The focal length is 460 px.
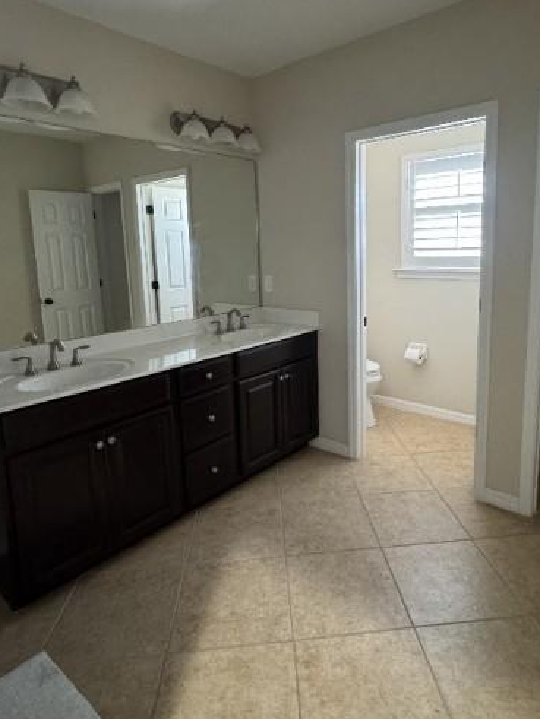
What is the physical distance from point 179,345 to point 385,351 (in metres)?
1.96

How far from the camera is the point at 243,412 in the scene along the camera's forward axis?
2.69 meters

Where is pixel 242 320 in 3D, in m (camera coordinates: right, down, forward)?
(-0.18, -0.29, 3.15)

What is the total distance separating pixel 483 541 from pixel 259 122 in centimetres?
284

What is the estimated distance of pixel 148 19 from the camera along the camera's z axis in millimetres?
2192

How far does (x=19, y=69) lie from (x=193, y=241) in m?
1.25

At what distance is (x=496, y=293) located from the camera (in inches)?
87.3

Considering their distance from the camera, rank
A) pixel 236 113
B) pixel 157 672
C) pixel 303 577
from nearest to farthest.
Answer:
pixel 157 672
pixel 303 577
pixel 236 113

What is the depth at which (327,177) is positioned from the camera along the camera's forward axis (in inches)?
108

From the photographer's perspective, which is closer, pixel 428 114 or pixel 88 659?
pixel 88 659

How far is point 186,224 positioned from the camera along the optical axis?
2872mm

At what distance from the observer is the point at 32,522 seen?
75.5 inches

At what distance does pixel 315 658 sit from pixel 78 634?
88 cm

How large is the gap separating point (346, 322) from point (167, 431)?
1.28 meters

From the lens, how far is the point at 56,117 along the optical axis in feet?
7.21

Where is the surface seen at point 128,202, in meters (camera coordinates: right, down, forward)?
(-0.80, -0.91, 2.57)

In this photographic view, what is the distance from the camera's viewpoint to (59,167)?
7.52 ft

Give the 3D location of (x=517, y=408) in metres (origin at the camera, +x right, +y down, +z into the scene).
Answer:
(1.27, 0.23, 2.29)

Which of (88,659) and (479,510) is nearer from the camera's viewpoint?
(88,659)

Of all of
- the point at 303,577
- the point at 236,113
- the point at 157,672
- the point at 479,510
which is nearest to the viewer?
the point at 157,672

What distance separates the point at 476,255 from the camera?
130 inches

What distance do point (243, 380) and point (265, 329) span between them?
572 millimetres

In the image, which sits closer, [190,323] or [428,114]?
[428,114]
